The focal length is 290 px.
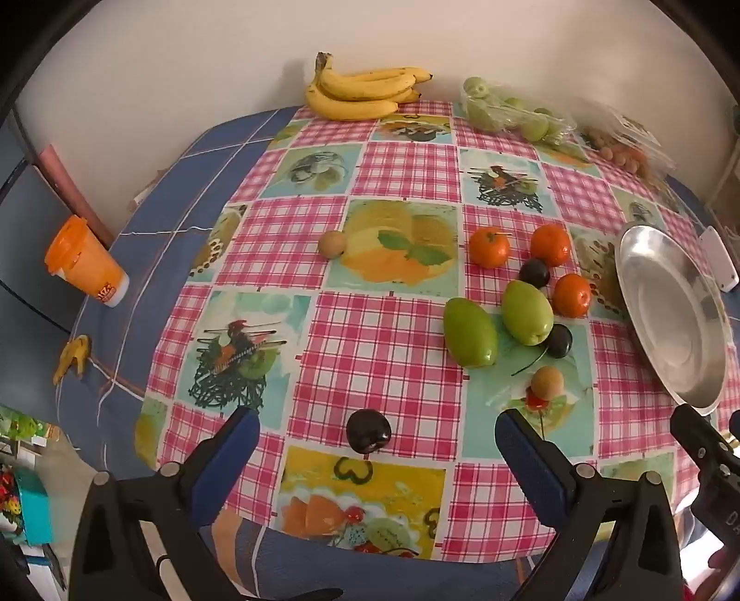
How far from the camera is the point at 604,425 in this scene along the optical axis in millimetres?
164

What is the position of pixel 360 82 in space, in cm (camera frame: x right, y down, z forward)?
(-2.3, -39.4, 33.3)

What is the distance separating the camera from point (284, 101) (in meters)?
0.445

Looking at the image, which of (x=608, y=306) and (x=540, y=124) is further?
(x=540, y=124)

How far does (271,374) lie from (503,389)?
0.177 m

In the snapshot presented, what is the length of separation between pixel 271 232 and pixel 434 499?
0.290 meters

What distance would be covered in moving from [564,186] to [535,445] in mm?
361

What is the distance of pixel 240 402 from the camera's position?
0.204 m

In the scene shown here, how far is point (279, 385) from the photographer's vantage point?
0.679 feet

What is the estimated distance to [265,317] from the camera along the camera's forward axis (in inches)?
9.25

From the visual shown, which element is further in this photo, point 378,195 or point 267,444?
point 378,195

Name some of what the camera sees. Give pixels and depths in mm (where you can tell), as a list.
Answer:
- banana peel (74, 358)
- dark plum (369, 431): 169 mm
- orange cup (86, 261)

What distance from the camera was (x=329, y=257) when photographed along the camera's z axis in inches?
9.97

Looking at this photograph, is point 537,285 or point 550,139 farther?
point 550,139

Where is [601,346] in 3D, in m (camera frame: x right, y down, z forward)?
(0.201, 0.018, 0.193)

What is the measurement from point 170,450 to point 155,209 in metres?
0.405

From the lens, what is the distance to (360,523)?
0.520 ft

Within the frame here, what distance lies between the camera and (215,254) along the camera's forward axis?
10.93 inches
